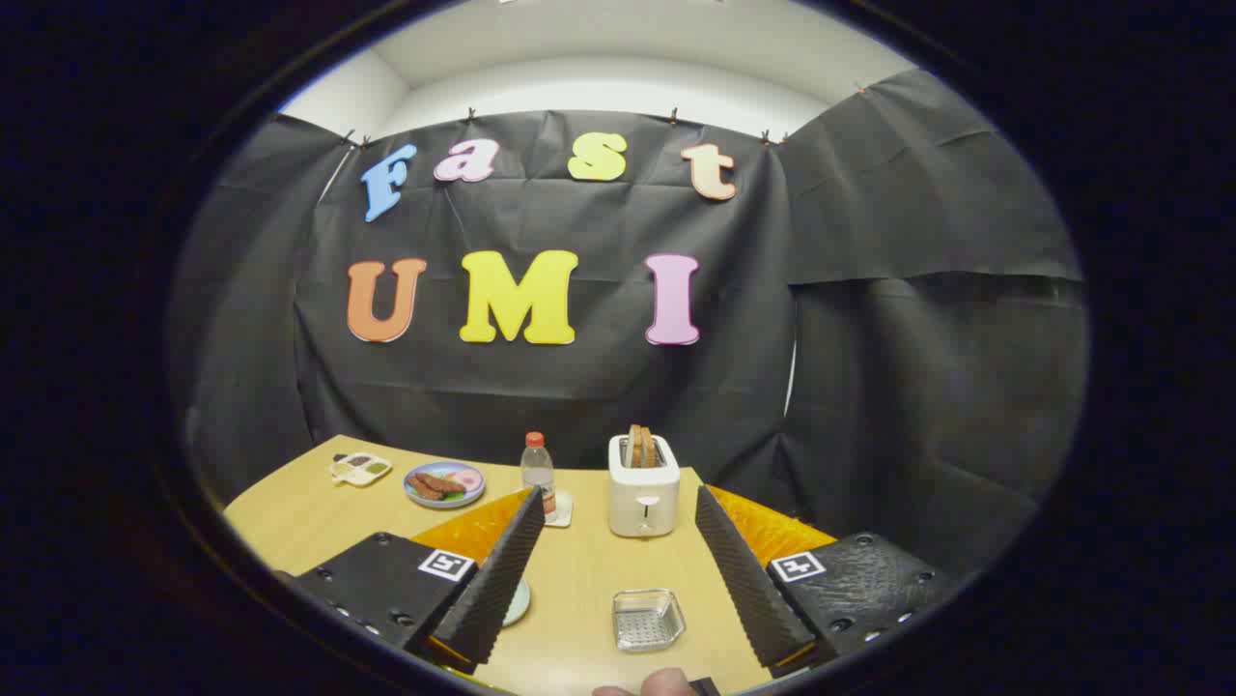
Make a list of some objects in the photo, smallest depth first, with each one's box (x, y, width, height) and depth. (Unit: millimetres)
- white toaster: [608, 435, 72, 101], 451 mm
- plastic bottle with red cap: [520, 431, 36, 90], 493 mm
- blue plate: [404, 461, 81, 48], 636 mm
- pink letter: [434, 139, 65, 44], 783 mm
- yellow letter: [568, 132, 59, 49], 868 mm
- yellow letter: [460, 250, 117, 94], 878 mm
- orange letter: [681, 144, 56, 56], 914 mm
- pink letter: [645, 254, 54, 91], 922 mm

